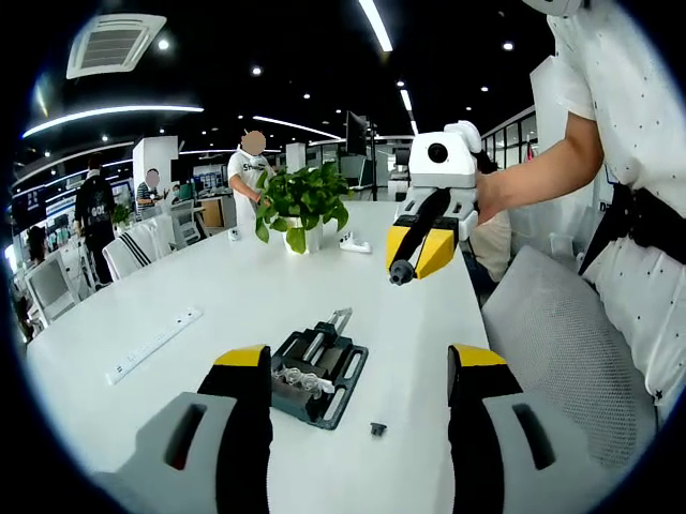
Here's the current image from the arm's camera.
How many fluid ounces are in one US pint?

16 fluid ounces

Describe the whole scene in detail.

A long white table stands in a busy open office with a dark ceiling and bright strip lights. On it are a dark metal vise, a white power strip, a small dark piece and a leafy plant in a white pot, with gripper jaws in the foreground. A person on the right holds a white and yellow gripper device over the table, while other people stand or sit further back.

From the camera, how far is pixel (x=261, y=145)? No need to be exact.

143 cm

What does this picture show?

It shows a wide-angle view past a gripper's jaws of a white office table with a few objects on it, while someone at the right holds another gripper device.

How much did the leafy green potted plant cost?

Can't tell from the photo.

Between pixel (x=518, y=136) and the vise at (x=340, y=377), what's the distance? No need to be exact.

485 cm

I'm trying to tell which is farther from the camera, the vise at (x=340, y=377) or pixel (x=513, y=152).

pixel (x=513, y=152)

